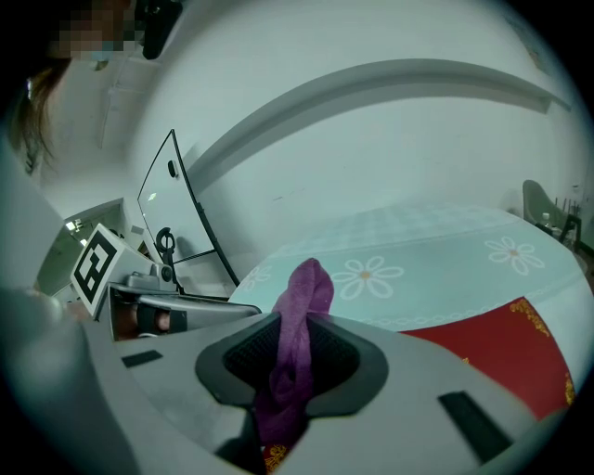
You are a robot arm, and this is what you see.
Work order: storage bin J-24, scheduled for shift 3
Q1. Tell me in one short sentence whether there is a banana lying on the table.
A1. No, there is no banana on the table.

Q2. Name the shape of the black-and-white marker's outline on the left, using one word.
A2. Square

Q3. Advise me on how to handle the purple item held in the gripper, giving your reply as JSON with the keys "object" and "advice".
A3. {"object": "purple cloth", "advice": "Keep a gentle but firm grip and lift it clear so the loose end doesn't snag."}

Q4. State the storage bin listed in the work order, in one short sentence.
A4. The storage bin listed is J-24.

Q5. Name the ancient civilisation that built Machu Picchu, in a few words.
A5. The Inca civilisation

Q6. How do pixel column 311, row 191 and pixel column 247, row 221 compare, which is closer to the camera?
A6. Pixel column 311, row 191

Q7. Which is nearer to us in this shot, pixel column 212, row 192 or the cloth at column 305, row 288?
A7. The cloth at column 305, row 288

